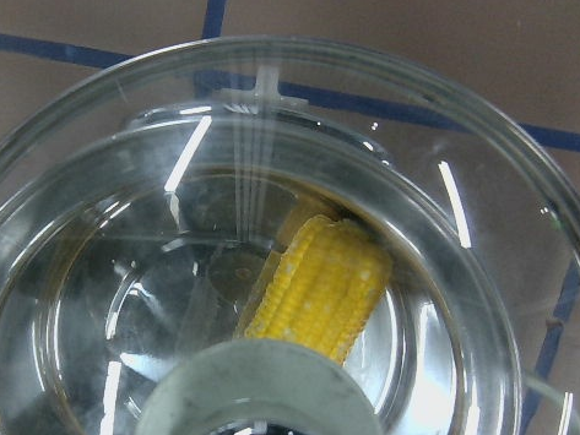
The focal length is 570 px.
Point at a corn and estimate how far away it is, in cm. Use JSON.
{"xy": [325, 289], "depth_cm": 25.6}
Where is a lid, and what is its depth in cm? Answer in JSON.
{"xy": [112, 243], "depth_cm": 26.5}
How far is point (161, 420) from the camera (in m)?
0.160
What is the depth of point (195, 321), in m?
0.296
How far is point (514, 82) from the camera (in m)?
0.319
